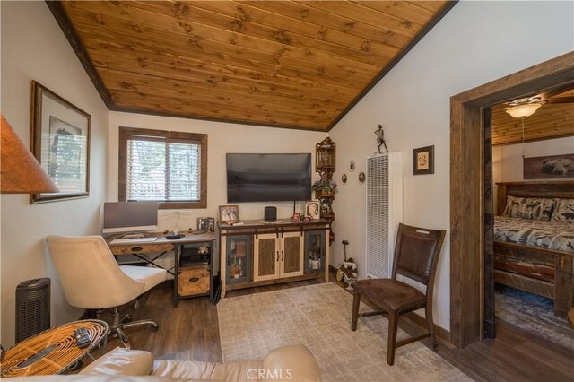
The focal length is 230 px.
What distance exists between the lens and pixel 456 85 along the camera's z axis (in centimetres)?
203

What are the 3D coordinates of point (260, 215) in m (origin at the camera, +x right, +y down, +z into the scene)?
(-0.43, 0.40, 3.73)

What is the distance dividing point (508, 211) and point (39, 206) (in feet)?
22.5

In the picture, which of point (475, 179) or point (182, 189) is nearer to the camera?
point (475, 179)

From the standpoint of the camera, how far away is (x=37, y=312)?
53.8 inches

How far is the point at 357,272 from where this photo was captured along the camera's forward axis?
3.34m

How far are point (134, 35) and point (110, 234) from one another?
2.25 metres

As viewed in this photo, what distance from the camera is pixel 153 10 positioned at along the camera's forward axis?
1.89 m

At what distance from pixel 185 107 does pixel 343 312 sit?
10.7ft

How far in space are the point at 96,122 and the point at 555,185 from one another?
23.5 ft

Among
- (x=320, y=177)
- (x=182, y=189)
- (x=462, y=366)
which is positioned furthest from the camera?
(x=320, y=177)

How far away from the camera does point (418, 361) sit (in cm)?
183

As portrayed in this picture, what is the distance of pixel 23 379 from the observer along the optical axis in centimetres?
59

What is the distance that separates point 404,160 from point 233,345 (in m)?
2.49

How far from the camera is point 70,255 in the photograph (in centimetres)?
172

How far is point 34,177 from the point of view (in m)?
0.79

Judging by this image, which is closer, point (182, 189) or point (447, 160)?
point (447, 160)

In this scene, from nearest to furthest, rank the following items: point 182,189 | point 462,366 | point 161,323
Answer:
point 462,366 → point 161,323 → point 182,189

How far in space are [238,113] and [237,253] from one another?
199cm

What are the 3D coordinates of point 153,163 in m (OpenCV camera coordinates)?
(-1.87, -0.38, 3.24)

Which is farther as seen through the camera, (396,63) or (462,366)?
(396,63)

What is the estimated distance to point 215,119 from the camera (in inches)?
136

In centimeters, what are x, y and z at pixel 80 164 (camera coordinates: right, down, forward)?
(-199, -26, 223)
